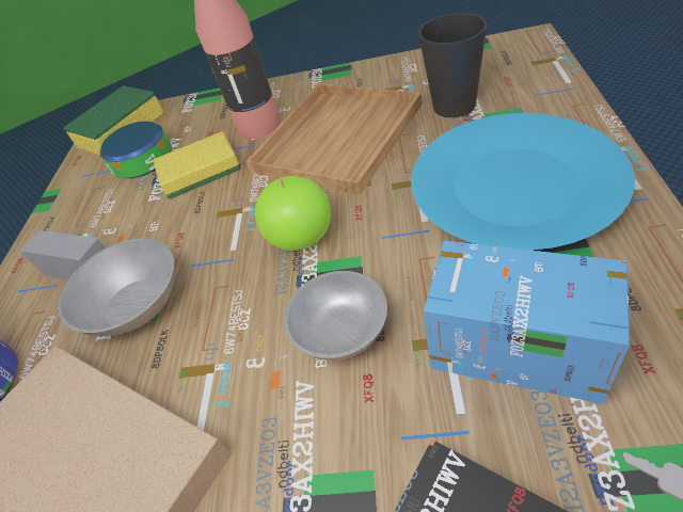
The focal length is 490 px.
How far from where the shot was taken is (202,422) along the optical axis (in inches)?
15.11

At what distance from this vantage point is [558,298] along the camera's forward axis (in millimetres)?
306

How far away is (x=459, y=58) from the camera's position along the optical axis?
0.524 meters

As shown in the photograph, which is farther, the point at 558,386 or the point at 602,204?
the point at 602,204

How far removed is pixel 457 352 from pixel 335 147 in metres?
0.325

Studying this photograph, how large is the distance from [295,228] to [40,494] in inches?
10.73

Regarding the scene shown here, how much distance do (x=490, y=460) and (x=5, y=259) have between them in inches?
22.19

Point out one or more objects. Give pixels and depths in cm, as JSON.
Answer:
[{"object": "plate", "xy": [523, 181], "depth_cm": 48.7}, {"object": "tray", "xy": [337, 136], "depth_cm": 60.4}, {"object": "block", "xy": [60, 253], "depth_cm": 49.3}, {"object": "bowl", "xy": [335, 315], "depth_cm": 42.3}]

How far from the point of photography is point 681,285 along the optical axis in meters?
0.382

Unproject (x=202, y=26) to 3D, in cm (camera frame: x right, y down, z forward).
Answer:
(-15.4, -25.4, 54.3)

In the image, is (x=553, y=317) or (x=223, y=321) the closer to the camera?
(x=553, y=317)

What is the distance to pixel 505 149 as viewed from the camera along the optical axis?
1.720ft

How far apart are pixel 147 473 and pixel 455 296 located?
0.783 feet

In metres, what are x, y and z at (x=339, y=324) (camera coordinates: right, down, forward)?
(-0.001, 0.058, 0.415)

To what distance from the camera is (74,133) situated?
0.688 m

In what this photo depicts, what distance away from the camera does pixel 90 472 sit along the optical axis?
342 mm

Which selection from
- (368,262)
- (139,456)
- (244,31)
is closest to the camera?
(139,456)

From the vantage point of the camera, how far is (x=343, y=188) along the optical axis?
0.533m
